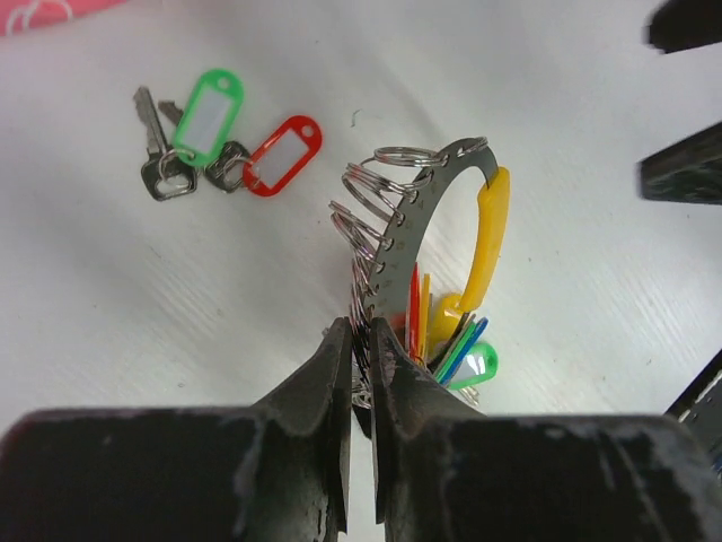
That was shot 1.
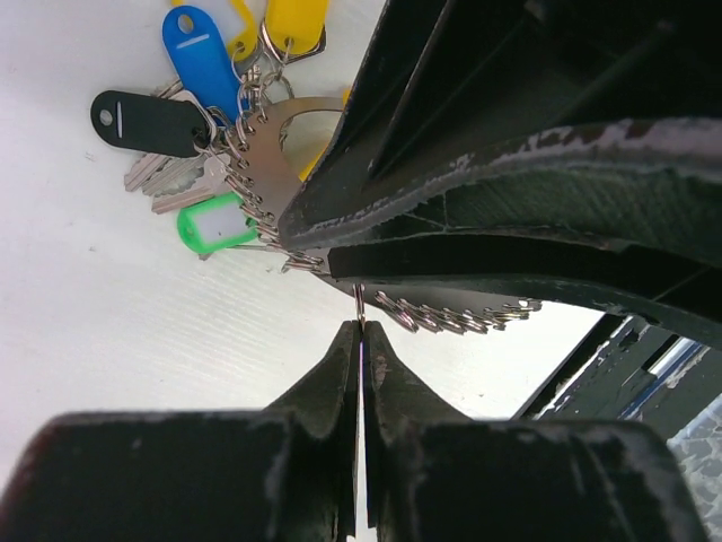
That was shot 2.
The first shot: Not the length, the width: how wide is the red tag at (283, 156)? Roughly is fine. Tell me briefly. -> My estimate is 23 mm.
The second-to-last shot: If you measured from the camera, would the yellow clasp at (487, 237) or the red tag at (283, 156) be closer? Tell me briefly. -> I'd say the yellow clasp.
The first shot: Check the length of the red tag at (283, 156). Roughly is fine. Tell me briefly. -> I'd guess 49 mm.
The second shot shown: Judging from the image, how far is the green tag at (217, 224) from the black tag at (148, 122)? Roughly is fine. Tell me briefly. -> roughly 49 mm
